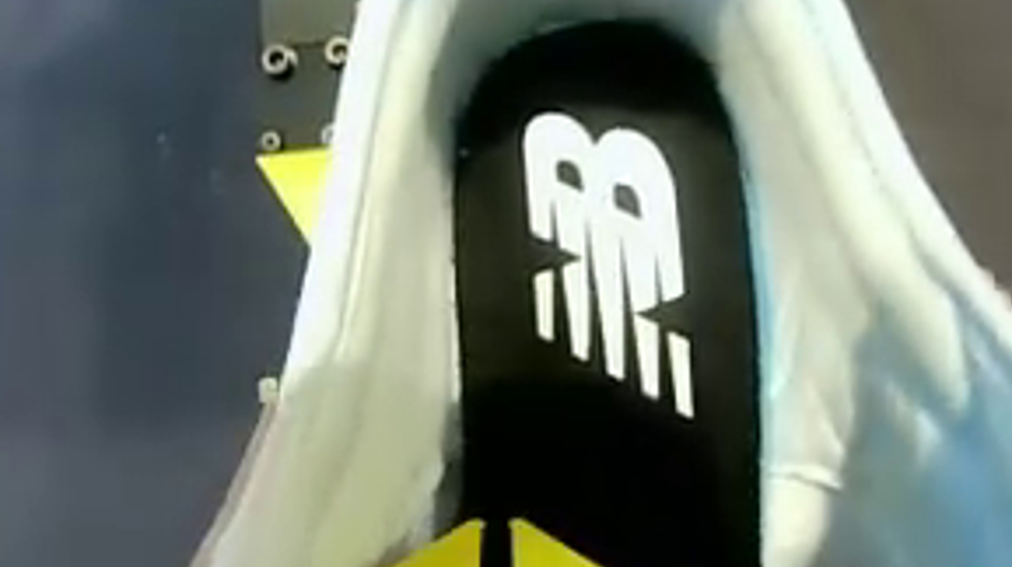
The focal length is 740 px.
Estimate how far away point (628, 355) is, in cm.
13.5
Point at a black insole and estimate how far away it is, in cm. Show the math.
Location: (611, 411)
Edges: (460, 318), (754, 318)
Apparent size = 754 - 460 = 294 px
Actual size ~ 5.6 cm
Depth = focal length * actual size / apparent size = 740 * 5.6 / 294 = 14.1 cm
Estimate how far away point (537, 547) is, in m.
0.107
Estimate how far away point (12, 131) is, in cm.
19.6
